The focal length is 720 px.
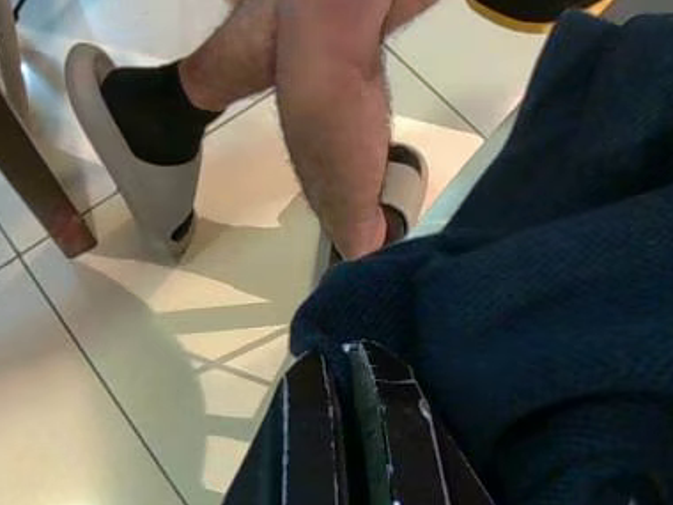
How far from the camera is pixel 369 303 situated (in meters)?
0.111

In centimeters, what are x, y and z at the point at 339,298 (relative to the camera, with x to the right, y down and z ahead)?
(0.0, 0.7, 11.3)

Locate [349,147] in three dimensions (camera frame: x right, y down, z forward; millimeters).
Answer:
(9, -81, 556)

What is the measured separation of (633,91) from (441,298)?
0.169ft

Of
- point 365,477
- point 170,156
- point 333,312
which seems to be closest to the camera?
point 365,477

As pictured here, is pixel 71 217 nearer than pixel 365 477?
No

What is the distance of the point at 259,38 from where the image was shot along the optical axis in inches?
22.74

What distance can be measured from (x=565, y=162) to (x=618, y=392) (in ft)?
0.189

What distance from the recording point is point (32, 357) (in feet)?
2.695

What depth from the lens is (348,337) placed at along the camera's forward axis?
0.111 metres

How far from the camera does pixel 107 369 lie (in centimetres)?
81.5

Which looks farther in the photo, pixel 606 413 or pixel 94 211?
pixel 94 211

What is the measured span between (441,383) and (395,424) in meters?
0.022

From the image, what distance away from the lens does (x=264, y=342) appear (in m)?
0.827

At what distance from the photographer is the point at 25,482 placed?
2.511ft

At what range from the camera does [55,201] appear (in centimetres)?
76.3

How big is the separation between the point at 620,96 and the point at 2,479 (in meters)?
0.813

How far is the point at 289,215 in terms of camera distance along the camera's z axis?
88.9cm

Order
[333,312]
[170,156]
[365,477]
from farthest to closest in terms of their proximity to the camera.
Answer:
[170,156] > [333,312] > [365,477]

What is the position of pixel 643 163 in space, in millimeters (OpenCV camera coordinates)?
(49, -14, 117)

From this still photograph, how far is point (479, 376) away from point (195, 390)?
0.741 metres

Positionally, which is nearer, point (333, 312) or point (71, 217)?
point (333, 312)

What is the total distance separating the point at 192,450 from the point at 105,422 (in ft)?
0.347
